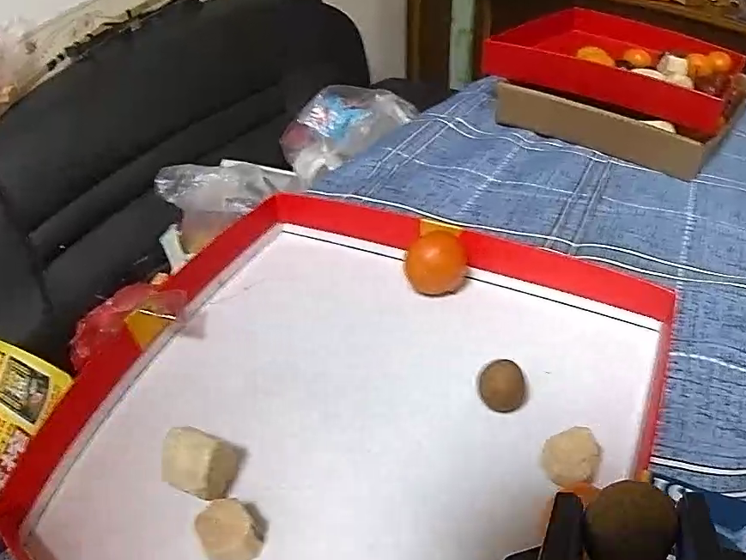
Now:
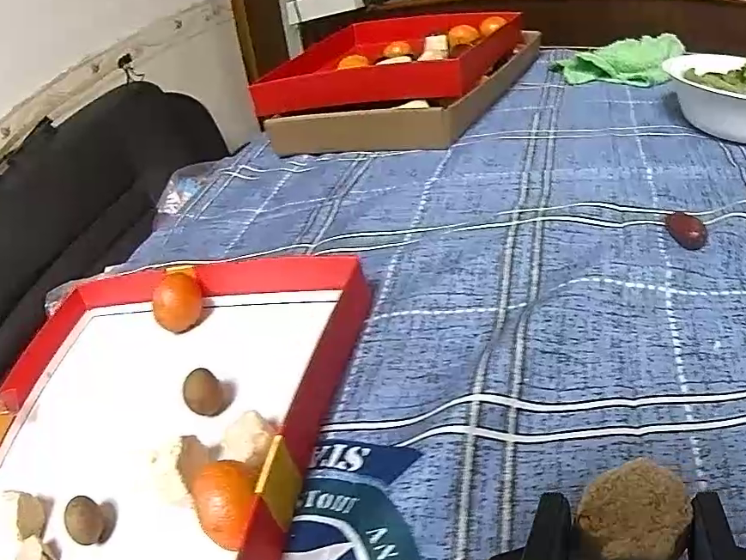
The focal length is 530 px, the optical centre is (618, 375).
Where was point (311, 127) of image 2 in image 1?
[552, 109]
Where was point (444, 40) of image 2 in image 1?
[685, 65]
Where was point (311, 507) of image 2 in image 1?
hidden
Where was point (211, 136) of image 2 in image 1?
[359, 60]
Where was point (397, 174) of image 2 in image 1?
[647, 194]
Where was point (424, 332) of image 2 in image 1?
[724, 384]
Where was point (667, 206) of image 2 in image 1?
out of view
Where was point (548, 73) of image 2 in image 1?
out of view
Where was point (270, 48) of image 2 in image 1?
out of view
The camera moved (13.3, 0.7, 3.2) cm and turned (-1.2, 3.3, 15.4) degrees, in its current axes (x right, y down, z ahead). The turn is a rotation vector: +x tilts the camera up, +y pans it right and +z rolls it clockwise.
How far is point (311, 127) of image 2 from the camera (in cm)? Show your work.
In image 1: (552, 109)
Lens distortion: too large to triangulate
Estimated depth ≈ 38.8 cm
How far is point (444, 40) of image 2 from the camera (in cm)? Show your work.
In image 1: (685, 65)
Lens distortion: too large to triangulate
Estimated depth ≈ 44.7 cm
